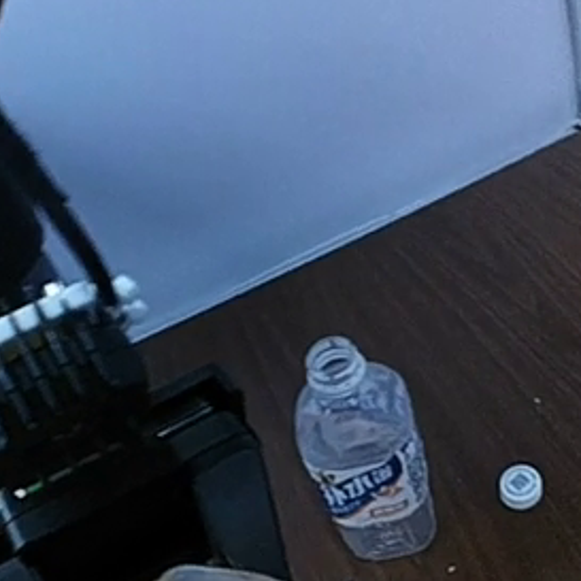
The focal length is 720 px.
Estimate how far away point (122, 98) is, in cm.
64.6
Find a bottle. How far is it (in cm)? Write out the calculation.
Position in the image: (362, 452)
Endpoints: (305, 464), (417, 432)
Apparent size = sqrt((417 - 305)^2 + (464 - 432)^2) = 116 px
Real size ≈ 6.6 cm
Distance from the camera = focal length * real size / apparent size = 720 * 6.6 / 116 = 41.0 cm
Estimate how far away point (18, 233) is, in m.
0.209
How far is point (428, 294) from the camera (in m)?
0.639
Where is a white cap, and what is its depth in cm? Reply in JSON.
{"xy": [518, 484], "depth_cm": 45.5}
